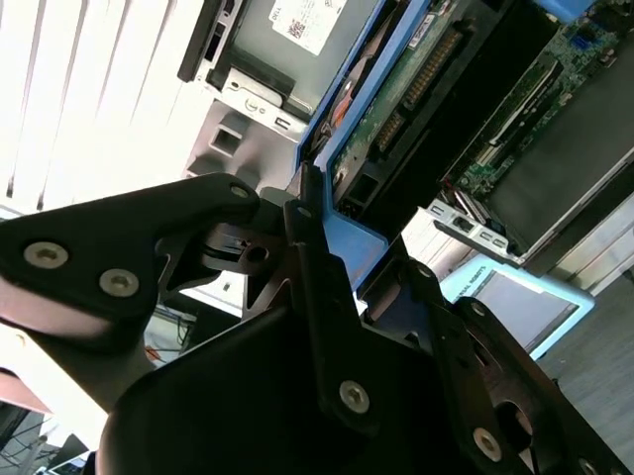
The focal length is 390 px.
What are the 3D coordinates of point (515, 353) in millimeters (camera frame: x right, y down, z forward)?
(55, 33, 106)

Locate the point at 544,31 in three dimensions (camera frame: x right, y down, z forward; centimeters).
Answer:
(6.3, -5.6, 10.7)

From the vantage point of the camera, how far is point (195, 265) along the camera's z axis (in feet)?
0.342

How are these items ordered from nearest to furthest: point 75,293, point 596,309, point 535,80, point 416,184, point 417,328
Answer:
point 75,293 → point 417,328 → point 416,184 → point 535,80 → point 596,309

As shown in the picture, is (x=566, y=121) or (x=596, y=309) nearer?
(x=566, y=121)

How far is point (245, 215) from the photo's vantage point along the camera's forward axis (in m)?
0.105

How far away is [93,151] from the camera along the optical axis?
492 millimetres

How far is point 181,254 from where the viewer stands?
0.329 feet

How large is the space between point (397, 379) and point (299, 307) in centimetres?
2.5

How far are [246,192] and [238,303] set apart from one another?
0.529 m

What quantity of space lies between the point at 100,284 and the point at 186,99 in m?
0.440

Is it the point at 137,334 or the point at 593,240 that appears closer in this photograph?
the point at 137,334

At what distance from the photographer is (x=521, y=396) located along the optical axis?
9.7cm

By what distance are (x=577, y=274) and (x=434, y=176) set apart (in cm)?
57.2

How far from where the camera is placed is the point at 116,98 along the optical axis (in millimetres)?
457

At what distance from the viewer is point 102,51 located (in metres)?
0.431

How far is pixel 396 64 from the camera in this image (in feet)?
0.444

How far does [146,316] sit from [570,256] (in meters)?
0.633

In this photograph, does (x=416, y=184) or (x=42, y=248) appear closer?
(x=42, y=248)

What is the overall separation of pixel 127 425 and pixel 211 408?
12 millimetres

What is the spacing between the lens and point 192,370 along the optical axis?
2.50 inches

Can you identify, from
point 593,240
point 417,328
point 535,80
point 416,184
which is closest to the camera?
point 417,328

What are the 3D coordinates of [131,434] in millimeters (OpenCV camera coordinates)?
(-25, 27, 52)
